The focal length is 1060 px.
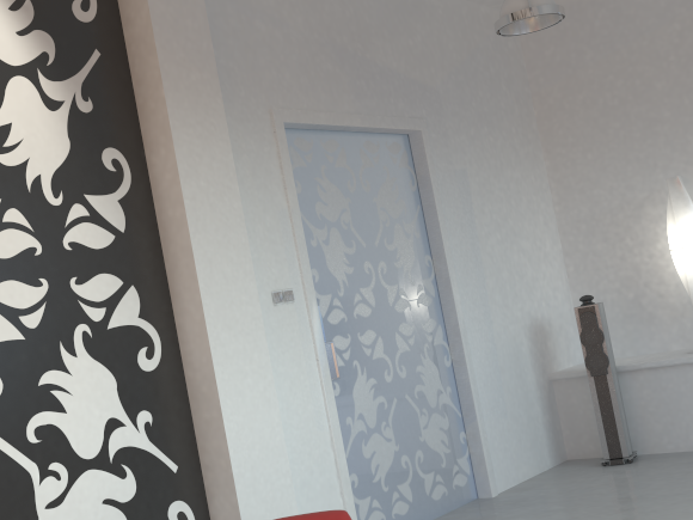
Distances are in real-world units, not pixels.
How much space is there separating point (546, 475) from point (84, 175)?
418 centimetres

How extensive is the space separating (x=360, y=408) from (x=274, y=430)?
114 cm

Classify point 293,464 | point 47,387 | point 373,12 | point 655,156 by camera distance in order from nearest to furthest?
point 47,387 < point 293,464 < point 373,12 < point 655,156

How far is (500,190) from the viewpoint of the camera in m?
7.86

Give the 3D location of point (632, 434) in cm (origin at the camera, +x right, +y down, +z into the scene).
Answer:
(203, 124, 762)

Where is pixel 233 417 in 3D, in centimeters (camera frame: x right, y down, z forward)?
(-53, 74, 496)

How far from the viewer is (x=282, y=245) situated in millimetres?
5782

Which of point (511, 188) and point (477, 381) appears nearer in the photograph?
point (477, 381)

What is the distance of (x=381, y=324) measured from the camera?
6.54m

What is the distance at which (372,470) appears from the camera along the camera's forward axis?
619 centimetres

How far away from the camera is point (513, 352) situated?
298 inches

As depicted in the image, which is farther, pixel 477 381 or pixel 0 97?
pixel 477 381

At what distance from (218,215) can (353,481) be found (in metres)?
1.85

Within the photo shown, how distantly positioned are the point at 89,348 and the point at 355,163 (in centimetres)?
255

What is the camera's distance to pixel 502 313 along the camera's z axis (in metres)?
7.56

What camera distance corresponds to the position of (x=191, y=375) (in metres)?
5.00

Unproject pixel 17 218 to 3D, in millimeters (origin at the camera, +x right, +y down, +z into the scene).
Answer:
(-1394, -177, 4435)

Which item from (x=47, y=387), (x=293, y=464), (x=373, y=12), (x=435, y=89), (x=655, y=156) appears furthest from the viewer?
(x=655, y=156)

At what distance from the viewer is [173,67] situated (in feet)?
16.6

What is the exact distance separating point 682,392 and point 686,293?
0.88m

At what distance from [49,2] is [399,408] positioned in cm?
319

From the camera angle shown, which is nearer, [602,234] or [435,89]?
[435,89]

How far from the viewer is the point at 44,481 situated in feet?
14.1
